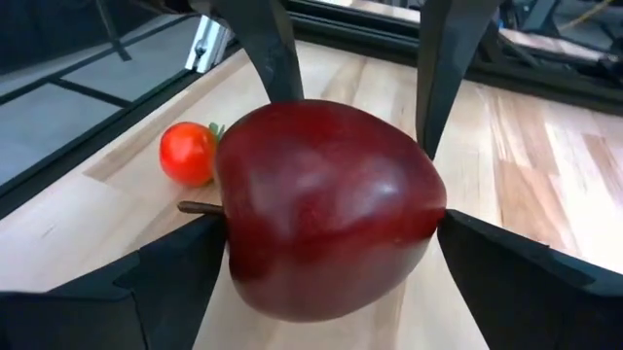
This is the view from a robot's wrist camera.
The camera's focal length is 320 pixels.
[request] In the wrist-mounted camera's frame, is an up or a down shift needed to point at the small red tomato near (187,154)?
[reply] Nudge it up.
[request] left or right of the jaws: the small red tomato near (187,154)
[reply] Confirmed: left.
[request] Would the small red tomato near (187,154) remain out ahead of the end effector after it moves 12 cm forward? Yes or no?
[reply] No
